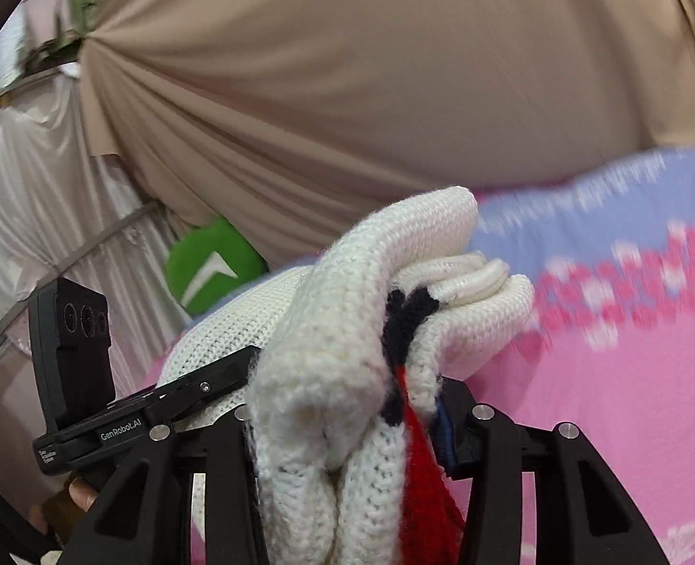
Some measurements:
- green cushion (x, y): (212, 267)
